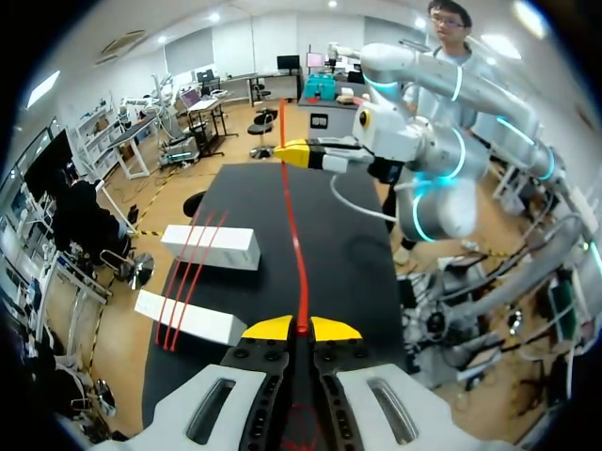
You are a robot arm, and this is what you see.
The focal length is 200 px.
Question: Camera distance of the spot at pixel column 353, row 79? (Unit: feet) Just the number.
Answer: 9.0

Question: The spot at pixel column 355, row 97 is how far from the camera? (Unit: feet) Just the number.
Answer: 5.1

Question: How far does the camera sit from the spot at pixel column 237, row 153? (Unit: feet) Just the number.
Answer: 8.0

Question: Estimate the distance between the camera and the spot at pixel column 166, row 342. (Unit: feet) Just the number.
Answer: 1.0

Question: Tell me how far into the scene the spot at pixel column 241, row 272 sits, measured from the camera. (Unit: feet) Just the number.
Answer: 1.7

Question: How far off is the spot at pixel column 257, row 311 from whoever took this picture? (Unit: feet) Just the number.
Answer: 1.5

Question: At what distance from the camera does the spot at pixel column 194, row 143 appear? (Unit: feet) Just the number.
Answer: 7.2

